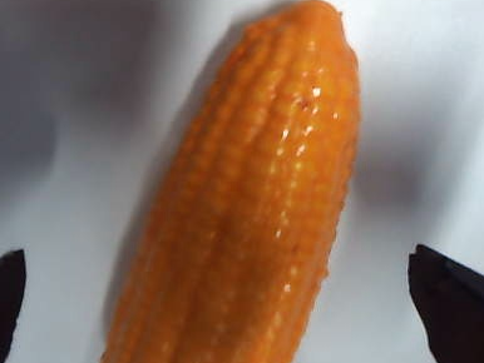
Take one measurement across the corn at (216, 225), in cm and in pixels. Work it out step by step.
Actual size ≈ 5.2 cm
Edge pixels: (152, 202), (328, 266)
Apparent size = sqrt((328 - 152)^2 + (266 - 202)^2) = 187 px
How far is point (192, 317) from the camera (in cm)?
14.7
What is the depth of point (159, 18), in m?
0.17
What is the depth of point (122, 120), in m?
0.18
